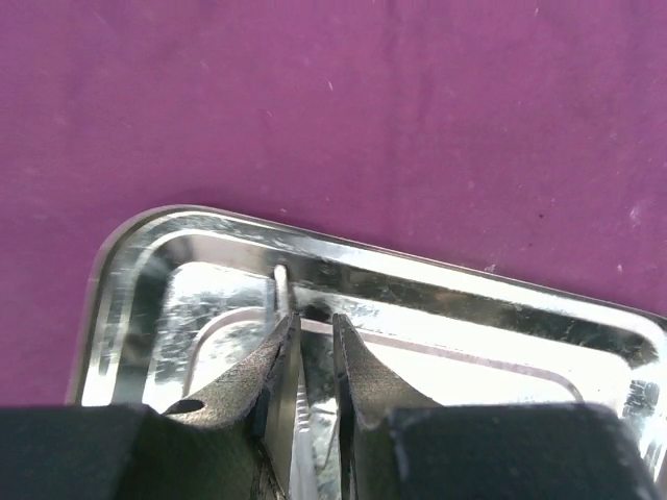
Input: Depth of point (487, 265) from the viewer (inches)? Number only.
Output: 6.5
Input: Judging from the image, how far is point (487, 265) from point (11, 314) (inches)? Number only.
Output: 7.3
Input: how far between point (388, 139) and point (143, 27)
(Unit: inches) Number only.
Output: 3.9
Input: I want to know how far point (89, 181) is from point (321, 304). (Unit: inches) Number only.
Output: 3.9
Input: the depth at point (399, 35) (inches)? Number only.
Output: 6.1
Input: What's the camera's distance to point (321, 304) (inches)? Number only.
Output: 6.3
